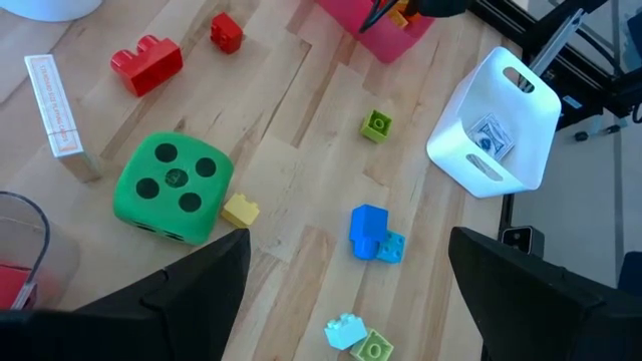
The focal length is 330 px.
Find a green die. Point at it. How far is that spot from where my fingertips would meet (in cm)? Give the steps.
Where the fingertips would meet: at (353, 240), depth ≈ 11.0 cm
Green die: at (173, 189), depth ≈ 25.9 cm
Forward = object depth − fingertip depth = 25.9 − 11.0 = 14.9 cm
Right of the fingertips ≈ -13.1 cm
Down from the fingertips ≈ -1.5 cm
Straight-line distance = √(forward² + right² + down²) = √(14.9² + (-13.1)² + (-1.5)²) = 19.9 cm
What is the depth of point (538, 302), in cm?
6.9
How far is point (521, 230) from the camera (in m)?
0.440
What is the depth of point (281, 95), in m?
0.410
